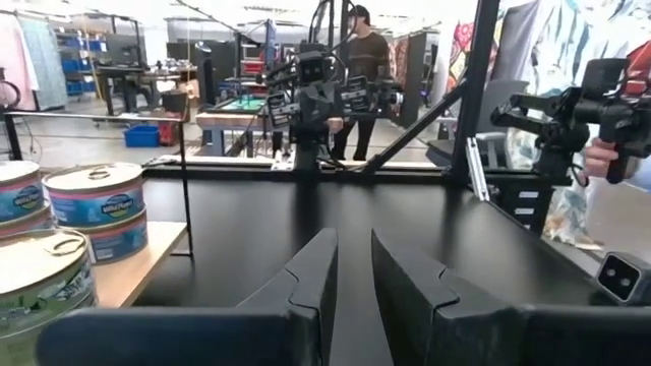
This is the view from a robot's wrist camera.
How far forward, along the gripper's axis, is the tins at (97, 193) from the tips of the jaws? 0.200 m
Identify whether the tins at (97, 193) is left or right of the gripper in the image. left
